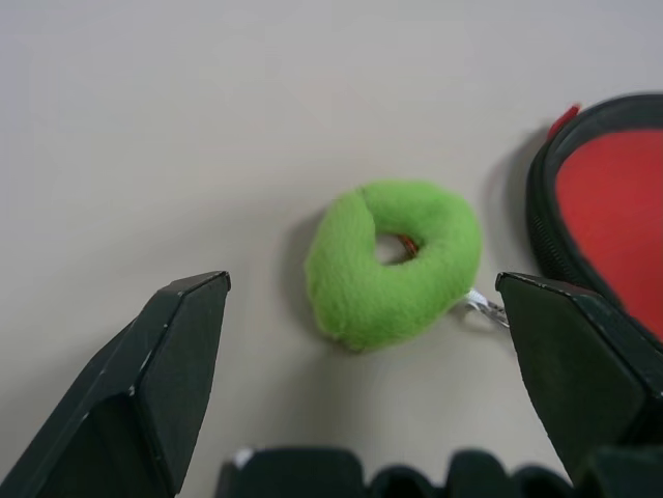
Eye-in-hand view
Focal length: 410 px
Taking depth into account, the surface at x=501, y=189 and the surface at x=146, y=336 are 15.2 cm apart.
The 3D distance between the surface at x=153, y=332 and the surface at x=637, y=111 comes to 23.0 cm.
Measured point to point, the surface at x=508, y=209 and the surface at x=325, y=230 are 8.3 cm apart.
Behind the surface at x=153, y=332, at a greater camera distance, sits the surface at x=501, y=189, by 10.5 cm.
The camera sees the surface at x=508, y=209 at a depth of 16.6 cm.
Of the surface at x=325, y=230 and the surface at x=637, y=111, the camera is closer to the surface at x=325, y=230.
Relative to the camera, the surface at x=472, y=183 sits at a depth of 17.2 cm.
